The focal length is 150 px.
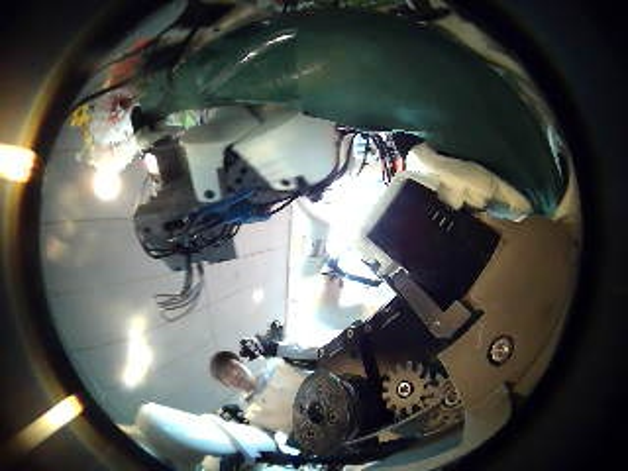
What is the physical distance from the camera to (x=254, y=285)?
2.36 meters

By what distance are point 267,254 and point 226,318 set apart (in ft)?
4.29

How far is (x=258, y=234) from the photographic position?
240.1cm

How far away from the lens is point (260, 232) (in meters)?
2.44

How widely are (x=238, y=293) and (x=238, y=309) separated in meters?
0.27

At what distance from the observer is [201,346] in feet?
4.41

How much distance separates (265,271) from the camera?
8.670 ft

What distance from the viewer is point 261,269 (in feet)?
8.31

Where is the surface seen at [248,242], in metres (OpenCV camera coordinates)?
(-0.947, 0.166, 2.199)

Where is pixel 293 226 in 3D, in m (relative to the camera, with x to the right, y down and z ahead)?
(-0.362, -0.115, 3.378)

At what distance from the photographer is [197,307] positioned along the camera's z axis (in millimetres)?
1392

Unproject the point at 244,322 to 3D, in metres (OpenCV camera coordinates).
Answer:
(-1.090, 1.534, 2.116)

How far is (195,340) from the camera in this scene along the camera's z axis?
1288 mm

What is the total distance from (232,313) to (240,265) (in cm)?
75.1

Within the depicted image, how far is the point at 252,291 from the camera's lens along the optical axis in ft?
7.59

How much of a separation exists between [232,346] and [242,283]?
110.9cm
